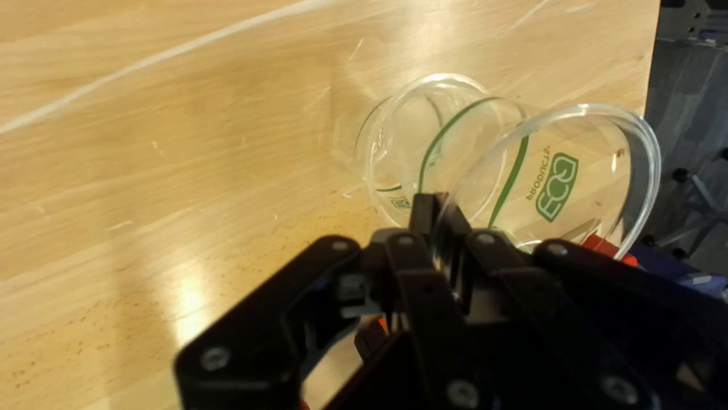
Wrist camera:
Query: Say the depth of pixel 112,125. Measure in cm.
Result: about 26.6cm
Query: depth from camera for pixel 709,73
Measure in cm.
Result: about 205.4cm
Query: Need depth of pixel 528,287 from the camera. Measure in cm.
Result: about 9.7cm
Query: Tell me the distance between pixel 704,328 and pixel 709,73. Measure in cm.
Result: about 263.6cm
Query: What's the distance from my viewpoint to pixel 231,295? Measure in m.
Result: about 0.339m
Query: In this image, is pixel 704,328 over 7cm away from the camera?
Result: yes
